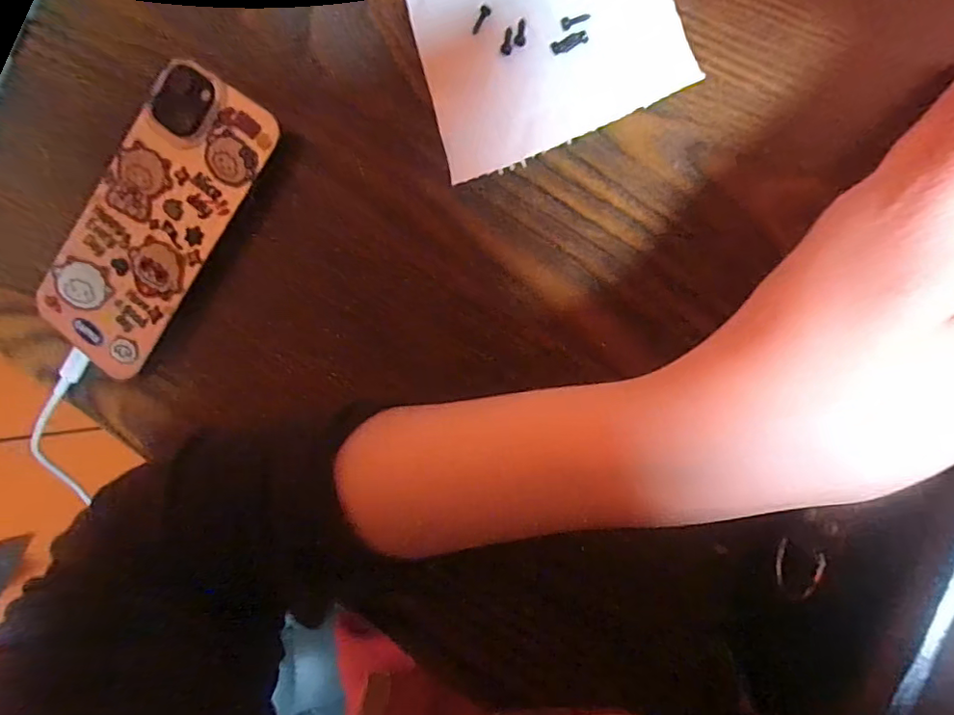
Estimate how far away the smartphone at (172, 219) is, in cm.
23.8
